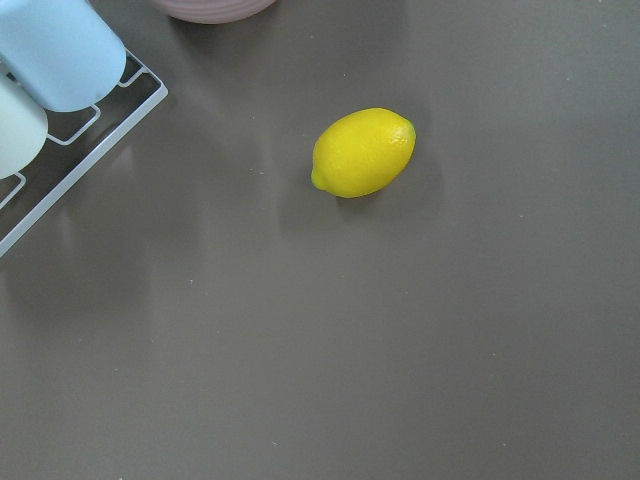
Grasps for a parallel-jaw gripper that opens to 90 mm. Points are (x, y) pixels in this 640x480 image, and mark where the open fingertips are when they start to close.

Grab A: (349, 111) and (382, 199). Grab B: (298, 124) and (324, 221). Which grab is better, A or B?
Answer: A

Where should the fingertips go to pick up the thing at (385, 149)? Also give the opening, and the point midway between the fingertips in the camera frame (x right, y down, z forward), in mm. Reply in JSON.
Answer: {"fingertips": [[344, 112], [378, 202]], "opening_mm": 83, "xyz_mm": [34, -71, 384]}

